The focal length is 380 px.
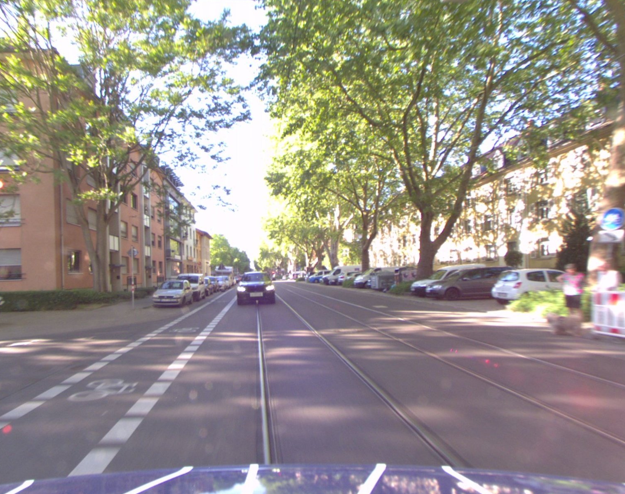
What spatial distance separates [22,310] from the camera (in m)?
15.0

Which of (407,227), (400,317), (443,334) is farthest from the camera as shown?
(407,227)

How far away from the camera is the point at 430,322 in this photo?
12.0 meters

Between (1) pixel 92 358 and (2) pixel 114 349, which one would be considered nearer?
(1) pixel 92 358

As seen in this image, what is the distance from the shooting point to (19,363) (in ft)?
21.8

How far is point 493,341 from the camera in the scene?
8877mm

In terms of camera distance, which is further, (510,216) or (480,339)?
(510,216)

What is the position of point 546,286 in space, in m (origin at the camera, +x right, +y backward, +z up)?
(8.73, -15.89, -1.59)

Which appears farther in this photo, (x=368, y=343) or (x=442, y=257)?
(x=442, y=257)

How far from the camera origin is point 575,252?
25.7 meters

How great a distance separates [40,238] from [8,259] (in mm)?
1922

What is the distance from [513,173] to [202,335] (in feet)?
113

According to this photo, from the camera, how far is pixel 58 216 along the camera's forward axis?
1837cm

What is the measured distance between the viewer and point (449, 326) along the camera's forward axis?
36.2 feet

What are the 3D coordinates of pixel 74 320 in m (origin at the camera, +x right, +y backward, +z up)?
(-9.37, -13.29, -2.85)

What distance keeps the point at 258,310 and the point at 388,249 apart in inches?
2045

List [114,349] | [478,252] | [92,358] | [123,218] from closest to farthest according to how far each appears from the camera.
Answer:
[92,358], [114,349], [123,218], [478,252]

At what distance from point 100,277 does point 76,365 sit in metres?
13.4

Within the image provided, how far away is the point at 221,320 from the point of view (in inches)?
520

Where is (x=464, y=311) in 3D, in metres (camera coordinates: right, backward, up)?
(5.85, -15.88, -2.59)

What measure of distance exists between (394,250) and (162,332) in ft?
185

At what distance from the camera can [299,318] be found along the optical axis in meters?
13.5

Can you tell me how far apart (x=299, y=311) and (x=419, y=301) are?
25.1 feet
